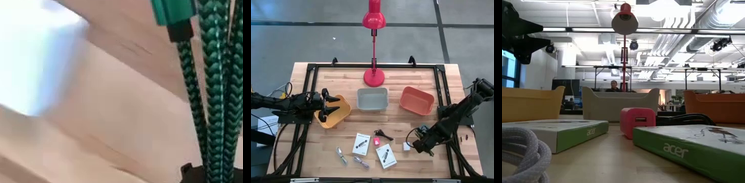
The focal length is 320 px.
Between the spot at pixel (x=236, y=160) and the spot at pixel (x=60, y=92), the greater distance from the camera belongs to the spot at pixel (x=60, y=92).
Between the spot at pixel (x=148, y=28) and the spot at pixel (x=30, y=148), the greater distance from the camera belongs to the spot at pixel (x=30, y=148).
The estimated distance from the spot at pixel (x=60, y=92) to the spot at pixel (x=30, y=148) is 4.1 cm.
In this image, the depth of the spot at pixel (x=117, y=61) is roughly 15.4 cm.
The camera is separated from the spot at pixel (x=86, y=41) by 15.6 cm.
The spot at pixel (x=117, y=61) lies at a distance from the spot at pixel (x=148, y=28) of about 2.2 cm.
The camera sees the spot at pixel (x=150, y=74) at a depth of 15.0 cm.
